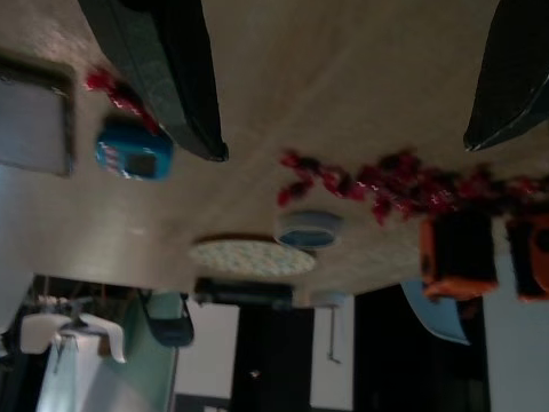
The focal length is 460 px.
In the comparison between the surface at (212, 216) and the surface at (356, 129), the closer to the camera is the surface at (356, 129).
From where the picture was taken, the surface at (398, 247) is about 0.618 m away.
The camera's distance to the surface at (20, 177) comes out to 0.471 m.
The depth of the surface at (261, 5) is 0.231 m.
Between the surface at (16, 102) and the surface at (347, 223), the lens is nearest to the surface at (16, 102).
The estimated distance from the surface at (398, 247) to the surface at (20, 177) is 0.454 m.
